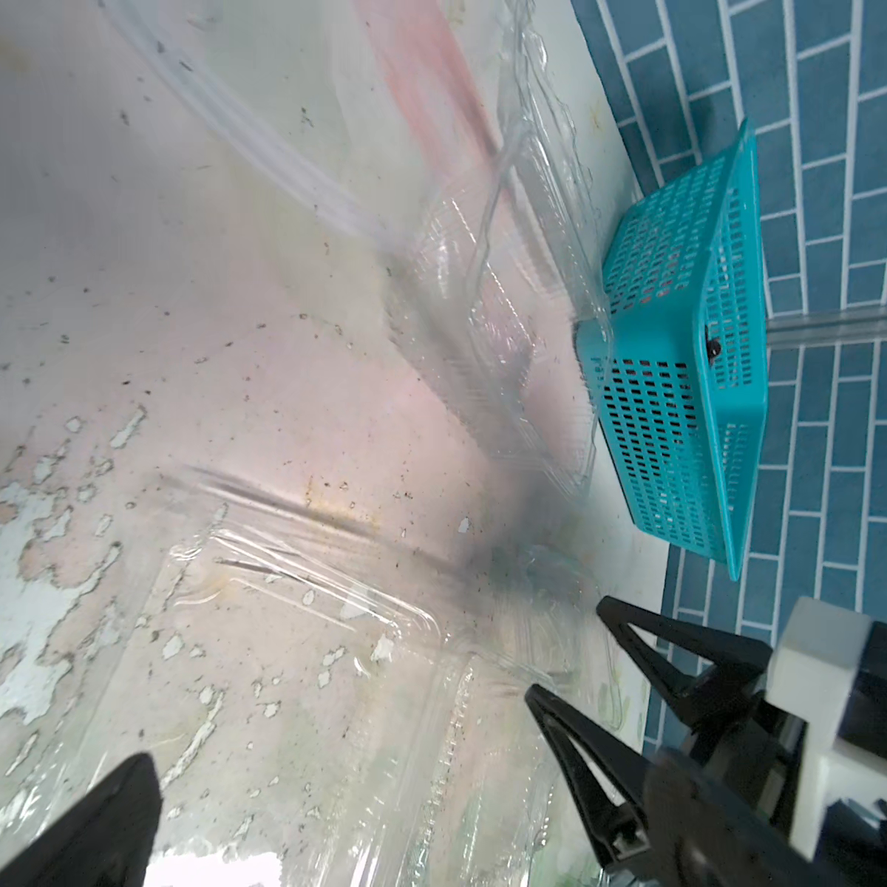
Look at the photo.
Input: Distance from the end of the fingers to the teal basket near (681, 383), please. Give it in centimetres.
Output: 37.3
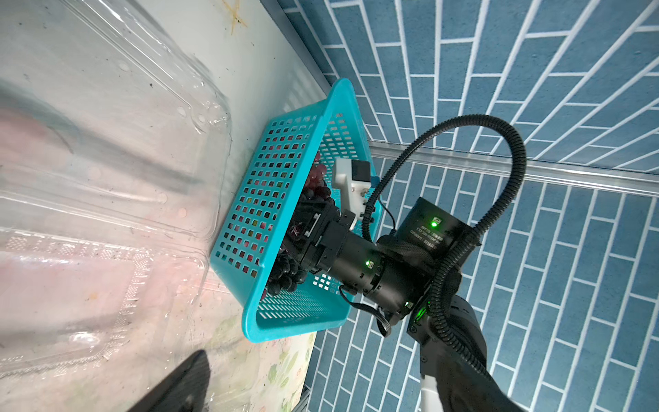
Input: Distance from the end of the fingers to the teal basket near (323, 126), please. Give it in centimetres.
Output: 18.9
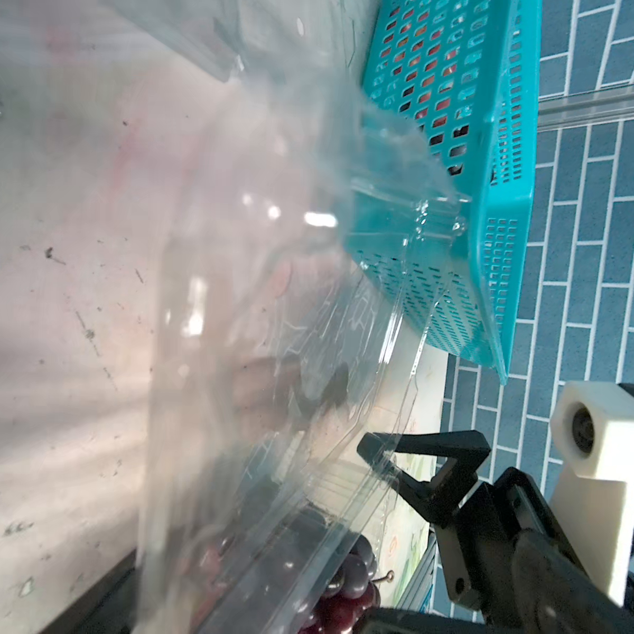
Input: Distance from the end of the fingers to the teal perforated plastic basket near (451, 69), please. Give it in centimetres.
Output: 22.2
